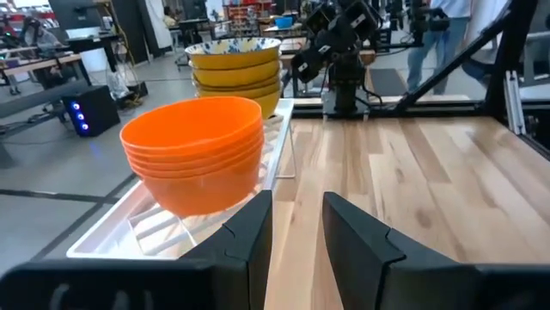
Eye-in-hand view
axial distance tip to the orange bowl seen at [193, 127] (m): 0.19
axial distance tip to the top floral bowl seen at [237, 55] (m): 0.23
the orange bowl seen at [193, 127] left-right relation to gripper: left
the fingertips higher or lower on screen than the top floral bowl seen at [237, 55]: lower
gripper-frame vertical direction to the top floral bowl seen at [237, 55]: up
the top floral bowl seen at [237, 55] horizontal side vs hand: left
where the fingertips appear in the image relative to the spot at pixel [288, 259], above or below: above
